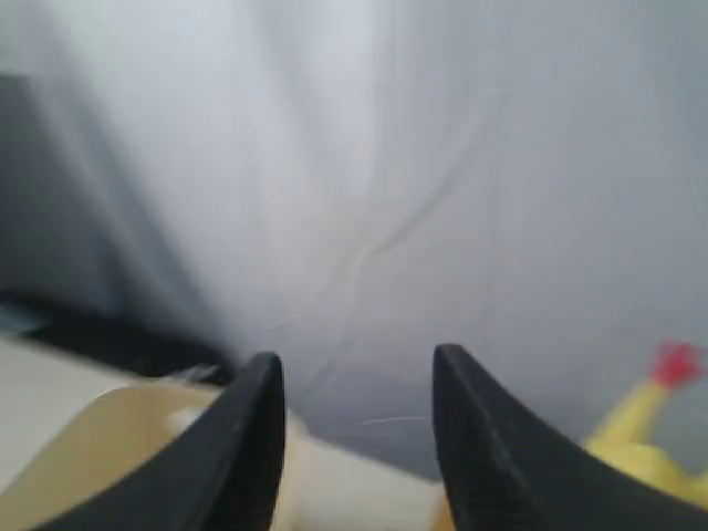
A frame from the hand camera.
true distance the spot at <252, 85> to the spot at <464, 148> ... 23.5 centimeters
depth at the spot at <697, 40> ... 44.0 centimeters
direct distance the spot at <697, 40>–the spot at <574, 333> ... 29.3 centimeters
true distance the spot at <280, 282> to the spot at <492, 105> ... 33.7 centimeters
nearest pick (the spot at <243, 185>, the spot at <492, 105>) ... The spot at <492, 105>
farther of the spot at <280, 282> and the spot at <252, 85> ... The spot at <280, 282>
